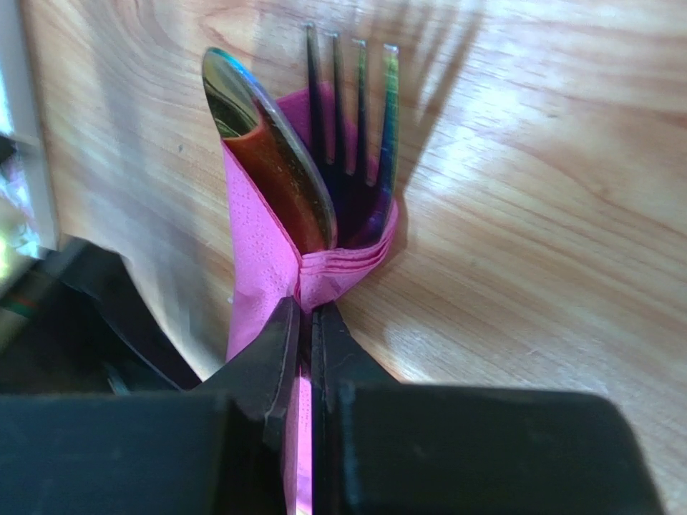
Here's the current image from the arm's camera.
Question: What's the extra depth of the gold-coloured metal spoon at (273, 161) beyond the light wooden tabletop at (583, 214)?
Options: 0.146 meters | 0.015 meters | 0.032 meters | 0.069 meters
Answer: 0.032 meters

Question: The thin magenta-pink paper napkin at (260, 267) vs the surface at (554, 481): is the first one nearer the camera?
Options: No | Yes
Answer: No

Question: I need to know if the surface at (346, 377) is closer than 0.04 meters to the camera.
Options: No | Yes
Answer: No

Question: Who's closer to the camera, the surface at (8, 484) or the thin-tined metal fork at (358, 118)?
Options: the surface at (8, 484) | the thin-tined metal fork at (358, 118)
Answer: the surface at (8, 484)

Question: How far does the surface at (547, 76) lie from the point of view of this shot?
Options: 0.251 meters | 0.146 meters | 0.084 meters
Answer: 0.084 meters

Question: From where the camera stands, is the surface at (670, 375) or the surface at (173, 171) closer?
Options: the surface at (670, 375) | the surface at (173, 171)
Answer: the surface at (670, 375)

